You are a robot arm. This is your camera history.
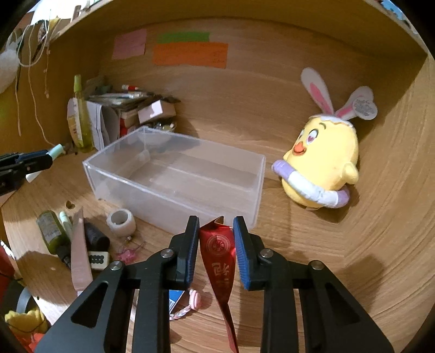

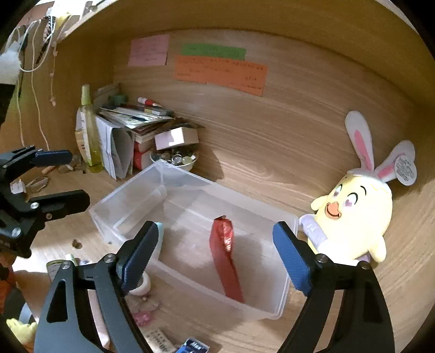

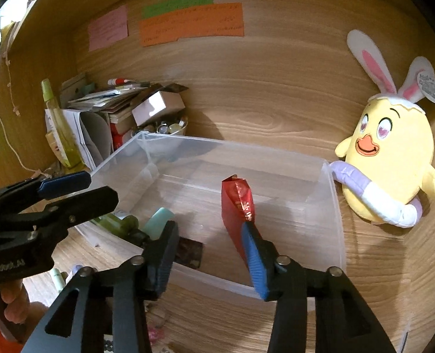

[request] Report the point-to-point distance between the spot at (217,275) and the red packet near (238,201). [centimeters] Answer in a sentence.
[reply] Measured in 3D, the distance from the spot at (217,275) to the red packet near (238,201) is 8.0 cm.
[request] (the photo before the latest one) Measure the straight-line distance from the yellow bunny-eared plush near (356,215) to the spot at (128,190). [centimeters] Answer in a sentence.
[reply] The distance of the yellow bunny-eared plush near (356,215) from the spot at (128,190) is about 34.5 cm.
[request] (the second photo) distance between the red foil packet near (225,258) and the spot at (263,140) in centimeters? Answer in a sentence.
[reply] Measured in 3D, the distance from the red foil packet near (225,258) to the spot at (263,140) is 23.9 cm.
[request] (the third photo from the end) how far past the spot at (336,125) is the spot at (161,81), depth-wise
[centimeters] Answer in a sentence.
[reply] Along the viewing axis, the spot at (161,81) lies beyond the spot at (336,125) by 16.7 cm.
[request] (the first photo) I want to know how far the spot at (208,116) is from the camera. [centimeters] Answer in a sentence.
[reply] Looking through the camera, the spot at (208,116) is about 40.0 cm away.
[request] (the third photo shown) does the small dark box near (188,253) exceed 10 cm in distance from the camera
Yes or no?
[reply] Yes
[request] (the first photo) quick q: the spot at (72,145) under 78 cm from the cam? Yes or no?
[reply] Yes
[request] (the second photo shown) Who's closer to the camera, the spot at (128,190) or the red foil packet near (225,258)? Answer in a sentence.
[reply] Of the two, the spot at (128,190) and the red foil packet near (225,258), the one nearest the camera is the red foil packet near (225,258).
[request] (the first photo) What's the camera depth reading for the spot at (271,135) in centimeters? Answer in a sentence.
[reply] The spot at (271,135) appears at a camera distance of 37.4 cm.
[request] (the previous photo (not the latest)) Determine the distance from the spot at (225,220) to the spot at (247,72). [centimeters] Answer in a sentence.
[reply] The segment joining the spot at (225,220) and the spot at (247,72) has a length of 27.0 cm.
